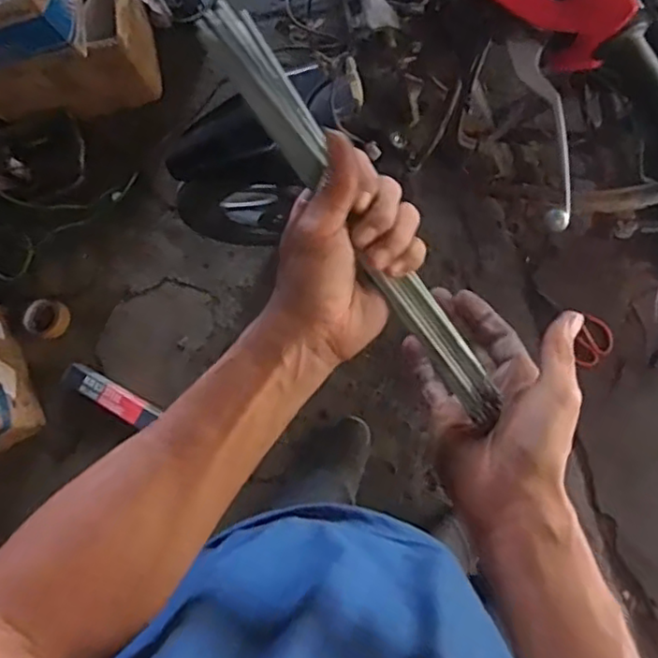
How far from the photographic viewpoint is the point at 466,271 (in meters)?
1.512

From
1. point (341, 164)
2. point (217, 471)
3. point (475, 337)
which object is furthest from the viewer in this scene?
point (475, 337)

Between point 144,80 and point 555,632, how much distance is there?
1.565 meters

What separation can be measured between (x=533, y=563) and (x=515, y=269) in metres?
1.184

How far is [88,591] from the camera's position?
1.215ft

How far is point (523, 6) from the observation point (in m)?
0.448

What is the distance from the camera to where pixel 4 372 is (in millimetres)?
1530

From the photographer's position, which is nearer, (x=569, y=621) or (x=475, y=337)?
(x=569, y=621)

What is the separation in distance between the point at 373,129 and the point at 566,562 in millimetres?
676

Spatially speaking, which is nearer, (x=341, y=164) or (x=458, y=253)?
(x=341, y=164)

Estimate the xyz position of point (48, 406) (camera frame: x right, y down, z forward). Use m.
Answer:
(-0.667, 0.164, 1.599)

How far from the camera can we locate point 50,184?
1.618 metres

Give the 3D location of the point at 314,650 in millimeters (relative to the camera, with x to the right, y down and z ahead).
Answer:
(-6, 163, 372)

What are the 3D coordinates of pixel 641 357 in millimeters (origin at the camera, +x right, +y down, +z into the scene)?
(698, 49, 1422)

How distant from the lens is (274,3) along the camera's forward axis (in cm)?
163.5

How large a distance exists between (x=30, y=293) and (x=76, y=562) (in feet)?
4.601

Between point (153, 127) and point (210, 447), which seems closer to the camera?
point (210, 447)

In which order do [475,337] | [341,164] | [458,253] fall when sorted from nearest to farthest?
[341,164], [475,337], [458,253]

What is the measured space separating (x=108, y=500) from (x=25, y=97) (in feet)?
4.912

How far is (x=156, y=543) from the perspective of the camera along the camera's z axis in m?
0.375

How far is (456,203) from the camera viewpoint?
146.6 centimetres

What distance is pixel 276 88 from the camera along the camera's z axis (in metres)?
0.367
